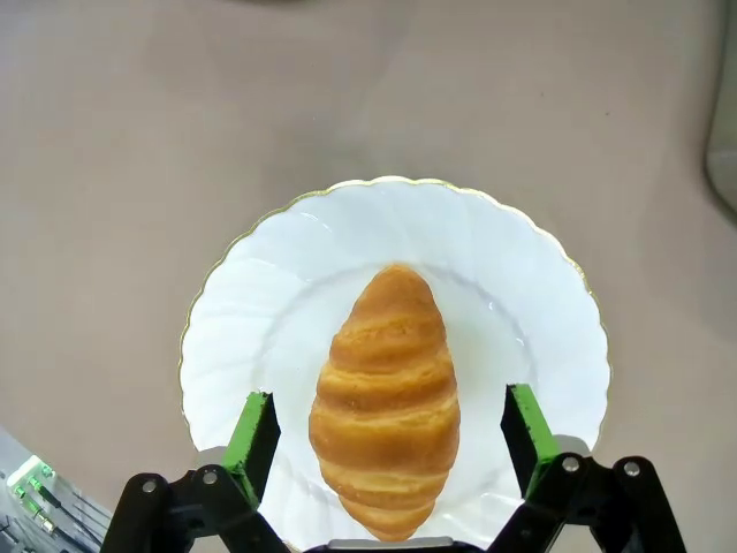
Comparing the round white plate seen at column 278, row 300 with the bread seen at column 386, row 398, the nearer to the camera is the bread.
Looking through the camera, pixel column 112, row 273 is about 21 cm away.
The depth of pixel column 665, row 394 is 20 cm.
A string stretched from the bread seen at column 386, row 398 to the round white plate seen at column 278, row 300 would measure 7 cm.
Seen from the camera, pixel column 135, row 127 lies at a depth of 19 cm.
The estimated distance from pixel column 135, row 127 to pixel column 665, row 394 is 34 cm.
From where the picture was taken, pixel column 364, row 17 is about 17 cm away.
